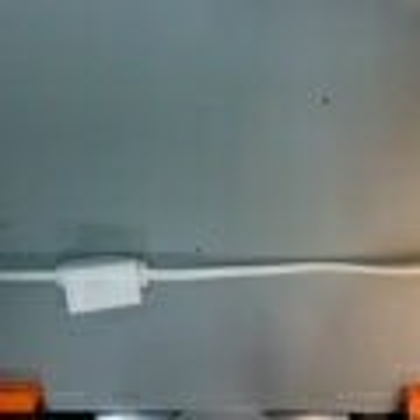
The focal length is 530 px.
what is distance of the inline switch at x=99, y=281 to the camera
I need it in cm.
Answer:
It's about 32.8 cm away.
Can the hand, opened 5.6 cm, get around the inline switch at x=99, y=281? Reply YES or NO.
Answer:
YES
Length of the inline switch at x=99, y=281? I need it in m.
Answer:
Probably 0.049 m.
